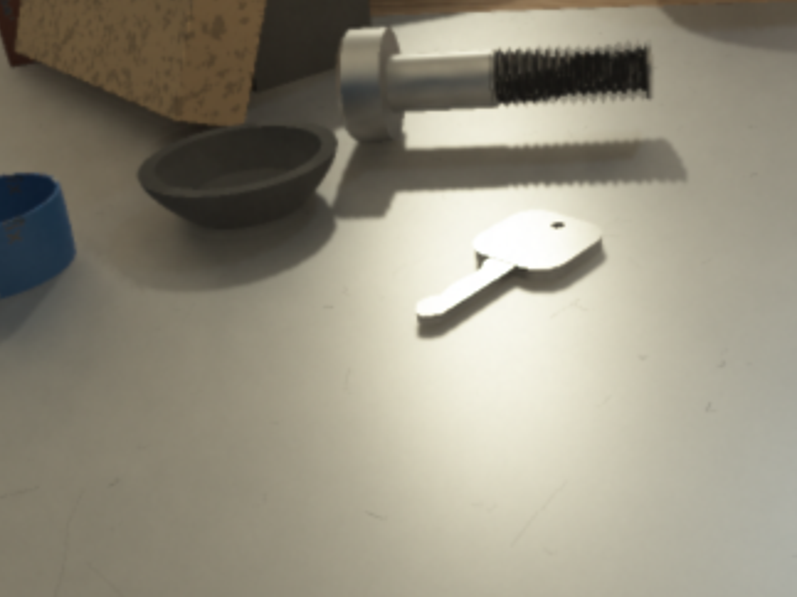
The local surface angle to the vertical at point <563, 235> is 88 deg.
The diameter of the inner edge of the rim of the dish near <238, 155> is 2.0 inches.
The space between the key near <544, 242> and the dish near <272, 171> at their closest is 2.2 inches.
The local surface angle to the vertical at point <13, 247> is 2 deg.
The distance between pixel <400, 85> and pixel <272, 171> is 2.0 inches.
